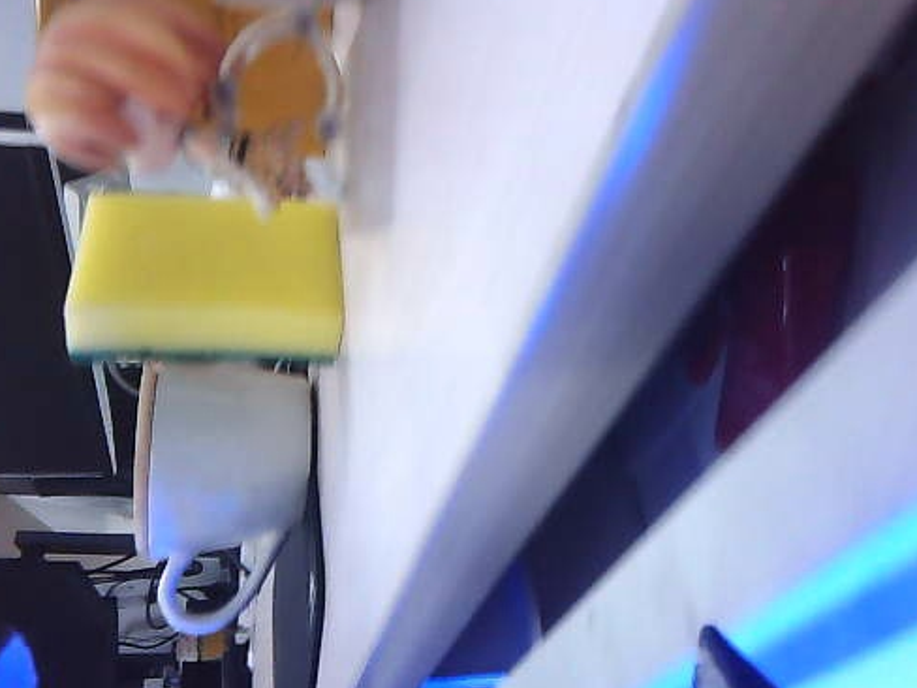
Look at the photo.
Question: I need to know whether the sponge is less than 48cm from the hand's fingertips. Answer yes or no.
Answer: Yes.

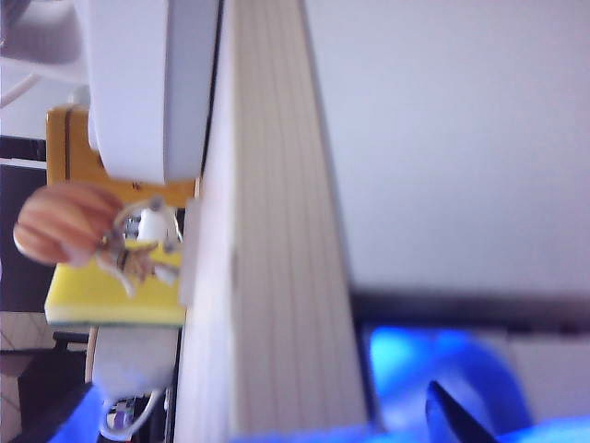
Question: I need to know whether the small orange-haired figurine is less than 40cm from the hand's fingertips. Answer yes or no.
Answer: Yes.

